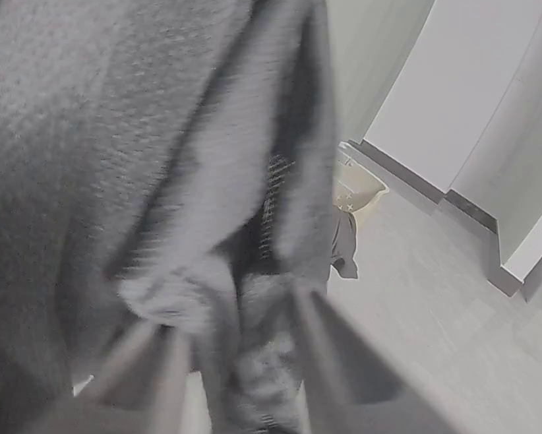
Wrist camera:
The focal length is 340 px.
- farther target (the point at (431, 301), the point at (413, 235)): point at (413, 235)
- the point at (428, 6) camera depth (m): 1.88
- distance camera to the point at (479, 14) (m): 1.83
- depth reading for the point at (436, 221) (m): 1.96
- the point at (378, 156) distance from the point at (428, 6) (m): 1.10
